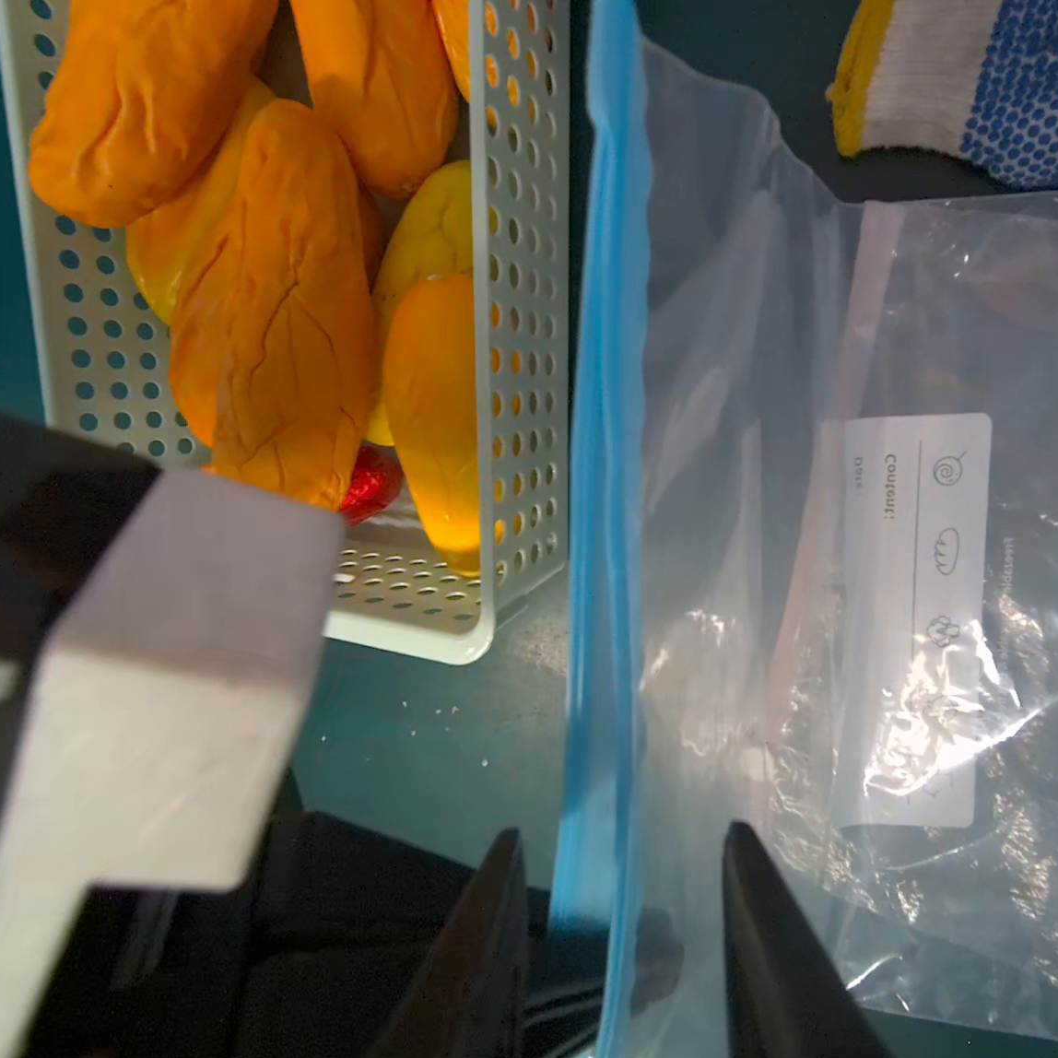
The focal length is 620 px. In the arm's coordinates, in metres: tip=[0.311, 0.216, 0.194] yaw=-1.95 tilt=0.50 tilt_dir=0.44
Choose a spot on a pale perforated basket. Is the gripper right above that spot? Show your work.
Pale perforated basket: at (529, 288)
Where the gripper would land: (774, 594)
Gap right in the picture ≈ -0.089 m
Gap up in the picture ≈ 0.112 m
Picture right, in the arm's axes = (cos(yaw), sin(yaw)) = (cos(-1.95), sin(-1.95)) = (-0.370, -0.929)
Picture up, in the arm's axes = (-sin(yaw), cos(yaw)) = (0.929, -0.370)
Move = gap right × picture right + gap up × picture up = -0.089 × (-0.370, -0.929) + 0.112 × (0.929, -0.370) = (0.137, 0.041) m
Target = tip + move = (0.311, 0.216) + (0.137, 0.041) = (0.448, 0.257) m
Length of the move = √(0.137² + 0.041²) = 0.143 m
Lined up (within 0.02 m)? 0.143 ≥ 0.02, so no
